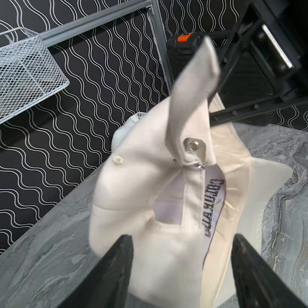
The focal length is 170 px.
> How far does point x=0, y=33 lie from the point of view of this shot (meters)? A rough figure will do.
0.46m.
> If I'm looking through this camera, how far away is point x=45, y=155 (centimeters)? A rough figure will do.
59cm.
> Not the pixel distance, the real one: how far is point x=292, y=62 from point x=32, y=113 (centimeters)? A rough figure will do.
61cm.
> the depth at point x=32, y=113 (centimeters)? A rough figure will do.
54cm.
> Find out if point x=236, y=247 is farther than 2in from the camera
Yes.
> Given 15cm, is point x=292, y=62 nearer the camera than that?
Yes.
